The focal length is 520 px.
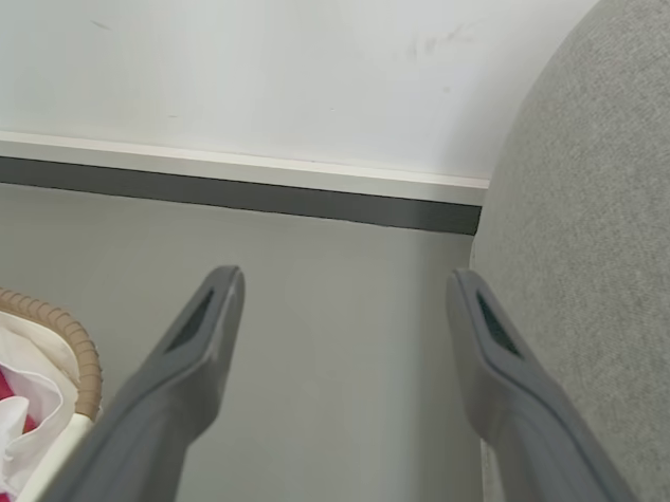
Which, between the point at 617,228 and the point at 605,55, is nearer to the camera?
the point at 617,228

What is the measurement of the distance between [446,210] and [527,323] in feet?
1.10

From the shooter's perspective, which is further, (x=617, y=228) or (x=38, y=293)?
(x=38, y=293)

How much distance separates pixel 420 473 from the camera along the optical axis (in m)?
0.38

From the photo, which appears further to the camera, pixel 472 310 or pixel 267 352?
pixel 267 352

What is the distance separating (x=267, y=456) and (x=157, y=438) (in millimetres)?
335

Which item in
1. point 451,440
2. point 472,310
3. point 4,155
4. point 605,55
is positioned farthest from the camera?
point 4,155

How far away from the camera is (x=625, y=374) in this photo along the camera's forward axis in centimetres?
14.4

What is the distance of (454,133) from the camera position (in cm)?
47.9

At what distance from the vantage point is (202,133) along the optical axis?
516mm

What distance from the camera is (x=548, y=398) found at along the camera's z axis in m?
0.07

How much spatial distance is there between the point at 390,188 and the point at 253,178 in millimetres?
140

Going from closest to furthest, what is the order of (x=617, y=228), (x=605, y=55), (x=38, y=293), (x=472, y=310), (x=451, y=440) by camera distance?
(x=472, y=310) → (x=617, y=228) → (x=605, y=55) → (x=451, y=440) → (x=38, y=293)

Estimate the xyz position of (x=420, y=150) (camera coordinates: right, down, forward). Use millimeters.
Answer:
(83, -98, 498)

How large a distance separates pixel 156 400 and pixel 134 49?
456 mm

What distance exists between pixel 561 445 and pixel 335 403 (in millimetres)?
365

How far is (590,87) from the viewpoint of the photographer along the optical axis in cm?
21.7

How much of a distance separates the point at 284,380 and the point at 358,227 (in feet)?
0.64

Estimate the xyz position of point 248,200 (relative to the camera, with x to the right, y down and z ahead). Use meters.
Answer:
(-0.094, -0.055, 0.557)

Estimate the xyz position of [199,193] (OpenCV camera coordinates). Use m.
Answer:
(-0.147, -0.062, 0.559)

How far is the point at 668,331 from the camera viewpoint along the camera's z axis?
13.3cm

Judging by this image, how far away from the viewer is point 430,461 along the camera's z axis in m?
0.39

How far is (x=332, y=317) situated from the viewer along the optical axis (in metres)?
0.47
